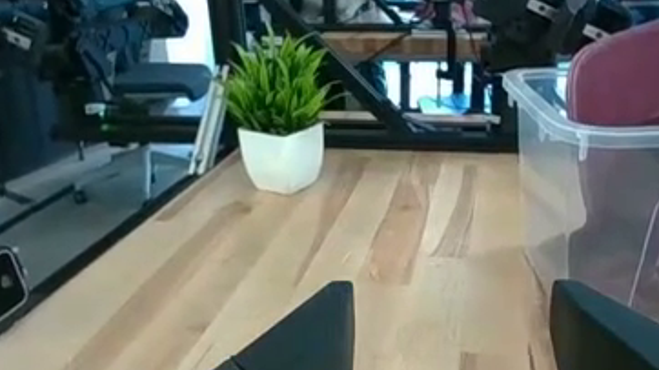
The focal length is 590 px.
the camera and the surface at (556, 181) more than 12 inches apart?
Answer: Yes.
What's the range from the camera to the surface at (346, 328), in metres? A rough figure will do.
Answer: ~0.09 metres.
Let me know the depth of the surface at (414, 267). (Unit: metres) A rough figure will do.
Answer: ~0.49 metres.
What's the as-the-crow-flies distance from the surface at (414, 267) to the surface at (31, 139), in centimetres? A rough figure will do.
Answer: ~340 centimetres.
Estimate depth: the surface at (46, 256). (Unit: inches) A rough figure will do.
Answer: ~100 inches.
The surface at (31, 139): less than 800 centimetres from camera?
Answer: Yes.
